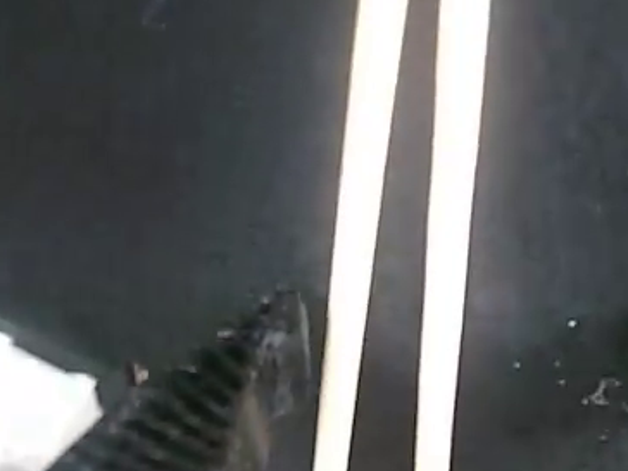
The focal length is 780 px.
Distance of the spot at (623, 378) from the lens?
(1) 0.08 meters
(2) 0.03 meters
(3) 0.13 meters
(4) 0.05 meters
3
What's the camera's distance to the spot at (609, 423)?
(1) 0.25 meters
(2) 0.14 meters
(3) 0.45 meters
2
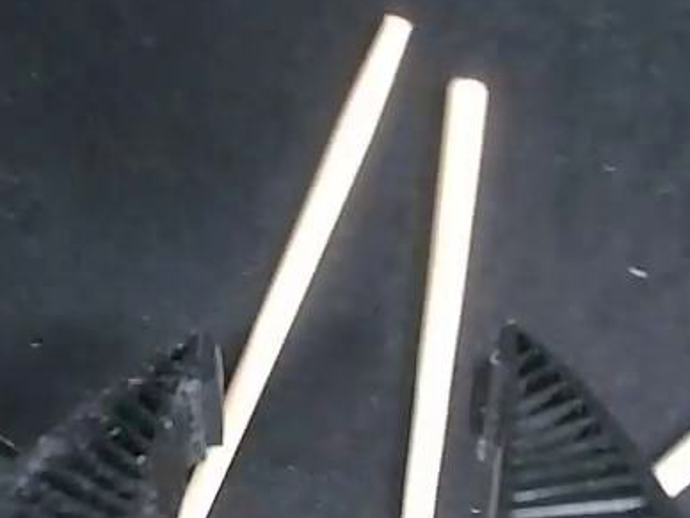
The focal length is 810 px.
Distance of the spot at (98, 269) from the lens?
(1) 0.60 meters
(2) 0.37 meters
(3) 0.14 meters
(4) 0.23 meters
3
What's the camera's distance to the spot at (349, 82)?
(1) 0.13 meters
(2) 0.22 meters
1
